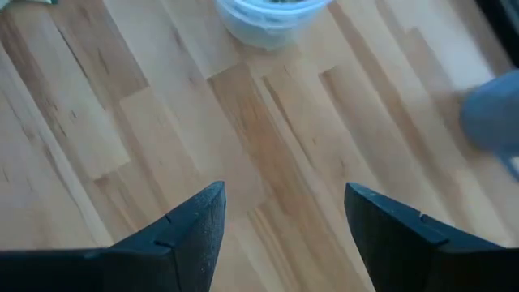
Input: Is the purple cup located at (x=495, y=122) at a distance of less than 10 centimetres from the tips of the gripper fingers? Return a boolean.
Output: False
